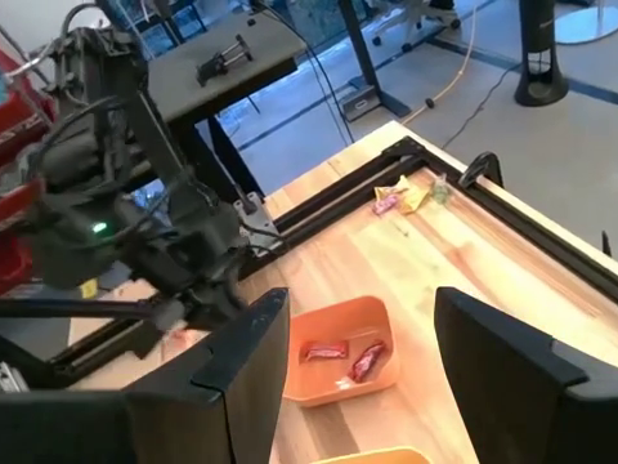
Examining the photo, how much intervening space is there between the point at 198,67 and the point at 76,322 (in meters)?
0.682

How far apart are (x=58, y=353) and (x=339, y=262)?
1.707 feet

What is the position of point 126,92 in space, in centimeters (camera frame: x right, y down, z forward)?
(-23.6, -18.1, 55.0)

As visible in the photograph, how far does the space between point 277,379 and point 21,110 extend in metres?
2.230

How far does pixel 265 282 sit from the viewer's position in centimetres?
68.2

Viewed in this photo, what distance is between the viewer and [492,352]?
7.4 centimetres

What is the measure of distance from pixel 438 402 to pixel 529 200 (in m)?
1.486

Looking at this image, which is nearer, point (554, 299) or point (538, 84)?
point (554, 299)

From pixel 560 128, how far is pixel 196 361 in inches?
88.04

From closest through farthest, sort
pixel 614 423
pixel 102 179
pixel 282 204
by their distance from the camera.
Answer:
pixel 614 423 < pixel 102 179 < pixel 282 204

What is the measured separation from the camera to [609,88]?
76.25 inches

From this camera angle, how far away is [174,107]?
1.022m

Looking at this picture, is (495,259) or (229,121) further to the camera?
(229,121)

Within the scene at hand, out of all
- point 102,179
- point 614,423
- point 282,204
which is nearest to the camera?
point 614,423

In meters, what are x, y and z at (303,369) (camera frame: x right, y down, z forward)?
(-0.007, 0.176, 0.538)

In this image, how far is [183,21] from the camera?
10.624 feet

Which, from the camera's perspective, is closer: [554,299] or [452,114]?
[554,299]

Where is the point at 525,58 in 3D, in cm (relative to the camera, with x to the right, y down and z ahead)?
(107.3, -85.7, 200.7)

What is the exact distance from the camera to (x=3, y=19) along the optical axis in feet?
6.957

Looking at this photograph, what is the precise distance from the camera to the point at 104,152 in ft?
1.273

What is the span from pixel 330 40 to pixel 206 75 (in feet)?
8.991

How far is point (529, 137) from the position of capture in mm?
1926

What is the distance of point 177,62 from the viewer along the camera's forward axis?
1.304 m
